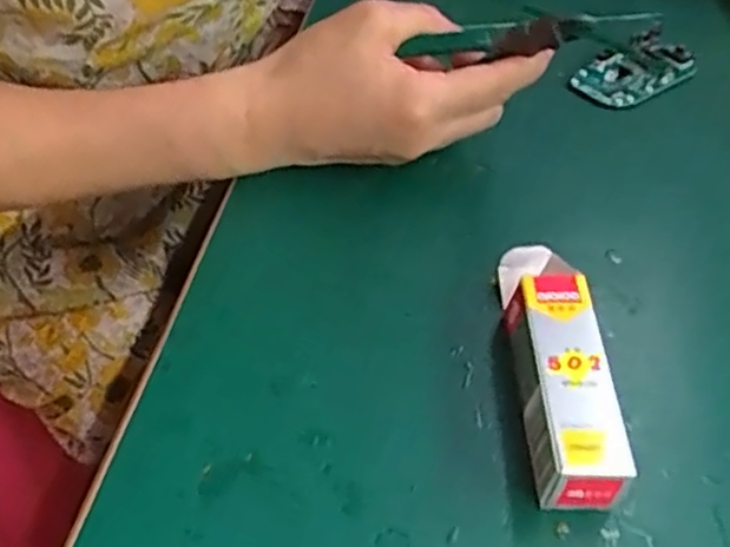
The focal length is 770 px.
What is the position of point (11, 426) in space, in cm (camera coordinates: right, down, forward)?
(-32.9, 14.2, 71.9)

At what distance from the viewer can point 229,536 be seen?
0.883ft

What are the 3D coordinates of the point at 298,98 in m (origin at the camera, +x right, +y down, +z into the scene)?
(-0.032, -0.085, 0.374)

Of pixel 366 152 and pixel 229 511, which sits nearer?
pixel 229 511

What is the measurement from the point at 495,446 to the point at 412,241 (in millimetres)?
130

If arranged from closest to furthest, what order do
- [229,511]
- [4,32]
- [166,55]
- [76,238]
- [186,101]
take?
[229,511], [186,101], [4,32], [166,55], [76,238]

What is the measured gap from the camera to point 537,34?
1.224 ft

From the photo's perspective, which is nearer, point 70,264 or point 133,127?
point 133,127

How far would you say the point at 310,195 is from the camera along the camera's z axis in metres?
0.413

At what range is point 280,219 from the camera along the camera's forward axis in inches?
15.89

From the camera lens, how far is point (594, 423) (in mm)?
272

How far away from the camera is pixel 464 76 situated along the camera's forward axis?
1.234 ft

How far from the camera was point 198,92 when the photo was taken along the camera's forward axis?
0.365 metres

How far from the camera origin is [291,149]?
38.6 cm

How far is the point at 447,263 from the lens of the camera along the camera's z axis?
38.9cm

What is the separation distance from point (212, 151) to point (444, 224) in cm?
12.3

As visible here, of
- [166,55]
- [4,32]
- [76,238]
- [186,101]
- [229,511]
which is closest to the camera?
[229,511]

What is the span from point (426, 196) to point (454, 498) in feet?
0.582

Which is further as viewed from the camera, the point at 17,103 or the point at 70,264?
the point at 70,264

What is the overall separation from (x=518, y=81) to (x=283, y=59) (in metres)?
0.116

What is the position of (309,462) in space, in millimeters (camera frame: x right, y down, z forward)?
(-21, 72, 292)

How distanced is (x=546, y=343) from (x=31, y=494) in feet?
2.095

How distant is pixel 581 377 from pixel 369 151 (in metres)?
0.157
